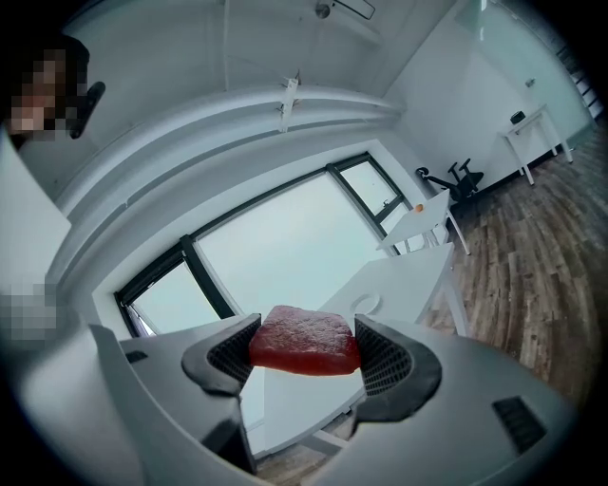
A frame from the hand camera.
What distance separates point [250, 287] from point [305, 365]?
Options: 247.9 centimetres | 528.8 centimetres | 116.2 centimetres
116.2 centimetres
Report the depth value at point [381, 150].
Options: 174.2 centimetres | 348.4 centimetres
174.2 centimetres
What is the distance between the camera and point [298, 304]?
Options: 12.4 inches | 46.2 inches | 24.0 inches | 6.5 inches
46.2 inches
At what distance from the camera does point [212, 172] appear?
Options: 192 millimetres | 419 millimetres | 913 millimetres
913 millimetres
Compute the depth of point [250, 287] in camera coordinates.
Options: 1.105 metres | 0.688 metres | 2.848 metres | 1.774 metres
1.105 metres
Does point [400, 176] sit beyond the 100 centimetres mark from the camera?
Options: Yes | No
Yes
